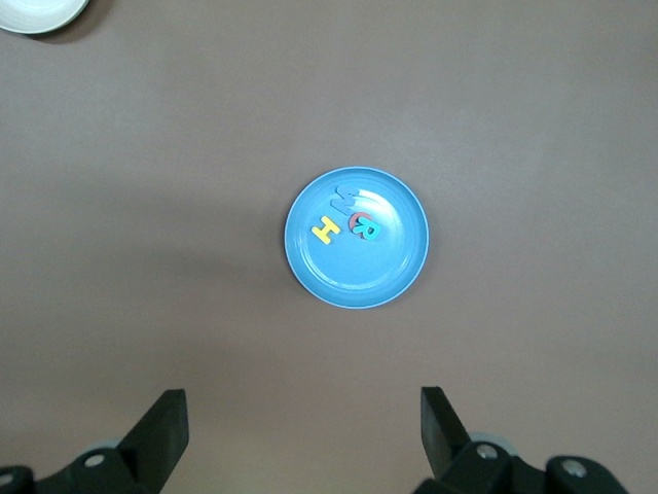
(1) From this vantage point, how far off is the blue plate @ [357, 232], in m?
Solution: 0.560 m
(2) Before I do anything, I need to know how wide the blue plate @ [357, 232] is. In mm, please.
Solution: 197 mm
